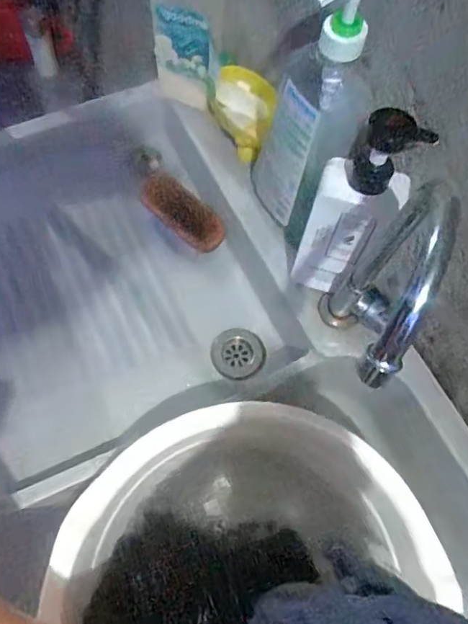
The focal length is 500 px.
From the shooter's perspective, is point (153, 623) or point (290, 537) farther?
point (290, 537)

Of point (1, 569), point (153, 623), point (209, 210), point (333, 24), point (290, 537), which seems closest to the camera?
point (333, 24)

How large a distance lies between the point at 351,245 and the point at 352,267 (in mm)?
30

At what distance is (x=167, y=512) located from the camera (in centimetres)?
59.0

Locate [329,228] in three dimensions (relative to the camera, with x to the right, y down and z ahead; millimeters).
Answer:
(92, -81, 490)

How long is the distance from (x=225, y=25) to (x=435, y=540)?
0.629m

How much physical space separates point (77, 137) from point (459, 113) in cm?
50.8

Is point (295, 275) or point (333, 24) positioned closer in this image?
point (333, 24)

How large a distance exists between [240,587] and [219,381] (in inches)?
8.76

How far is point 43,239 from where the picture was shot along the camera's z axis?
661 mm

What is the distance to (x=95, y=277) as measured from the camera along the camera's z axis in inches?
26.02

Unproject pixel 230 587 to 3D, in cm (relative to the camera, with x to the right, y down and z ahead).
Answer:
(-0.4, 29.7, 53.6)

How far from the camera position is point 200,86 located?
0.654 meters

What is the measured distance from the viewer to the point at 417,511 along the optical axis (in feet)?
1.676

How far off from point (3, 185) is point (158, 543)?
504mm

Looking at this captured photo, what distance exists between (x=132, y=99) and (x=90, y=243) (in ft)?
0.705

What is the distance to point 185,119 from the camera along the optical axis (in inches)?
27.70

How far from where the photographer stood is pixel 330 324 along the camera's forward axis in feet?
1.873

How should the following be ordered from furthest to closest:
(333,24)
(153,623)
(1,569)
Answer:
(153,623), (1,569), (333,24)

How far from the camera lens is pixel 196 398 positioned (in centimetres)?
57.4

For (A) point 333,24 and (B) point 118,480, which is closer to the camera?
(A) point 333,24

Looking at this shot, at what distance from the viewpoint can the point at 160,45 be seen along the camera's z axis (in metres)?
0.616

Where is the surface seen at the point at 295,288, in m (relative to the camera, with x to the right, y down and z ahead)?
(0.071, -0.027, 0.586)
